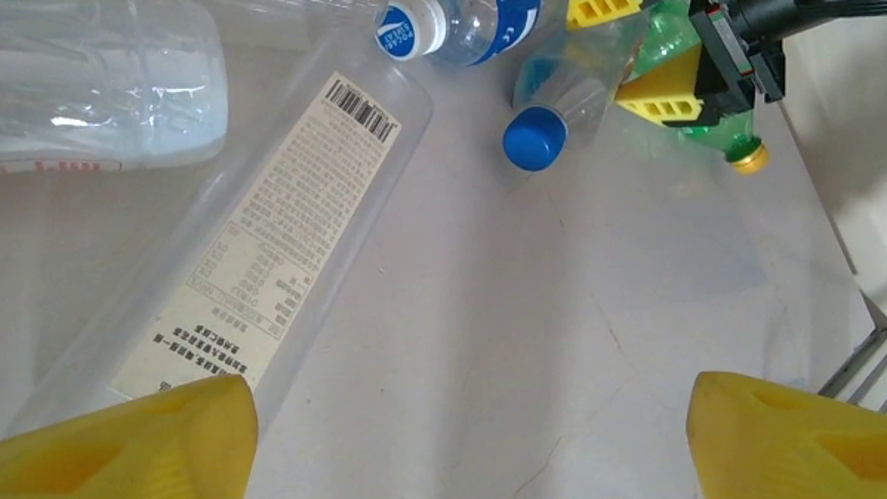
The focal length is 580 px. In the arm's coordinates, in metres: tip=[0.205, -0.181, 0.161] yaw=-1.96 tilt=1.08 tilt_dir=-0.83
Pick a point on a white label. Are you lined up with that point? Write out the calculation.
White label: at (268, 262)
Going straight down, the gripper lands at: (201, 447)
Offset right in the picture ~ -0.006 m (measured in the arm's xy plane; from this camera angle, the point appears right of the landing spot)
Offset up in the picture ~ 0.048 m
Picture right, in the arm's axes = (cos(yaw), sin(yaw)) = (cos(-1.96), sin(-1.96)) = (-0.379, -0.925)
Picture up, in the arm's axes = (-sin(yaw), cos(yaw)) = (0.925, -0.379)
Move = offset right * picture right + offset up * picture up = -0.006 * (-0.379, -0.925) + 0.048 * (0.925, -0.379) = (0.047, -0.013) m
Goal = tip + move = (0.205, -0.181) + (0.047, -0.013) = (0.252, -0.194) m
Length of the move = sqrt(0.047**2 + (-0.013)**2) = 0.049 m
Lined up (within 0.02 m)? 0.049 >= 0.02, so no
